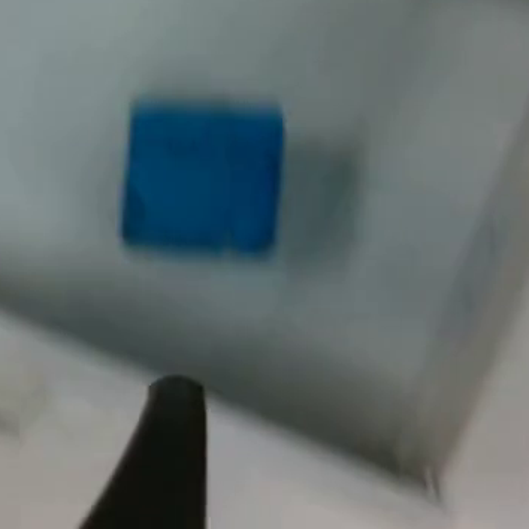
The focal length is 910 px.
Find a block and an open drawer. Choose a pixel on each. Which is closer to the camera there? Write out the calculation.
Block: at (203, 178), depth ≈ 29.0 cm
Open drawer: at (135, 21), depth ≈ 36.8 cm
Comparison: 29.0 < 36.8
Answer: block
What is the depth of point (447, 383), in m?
0.330
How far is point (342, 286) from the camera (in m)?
0.340
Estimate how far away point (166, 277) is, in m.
0.341
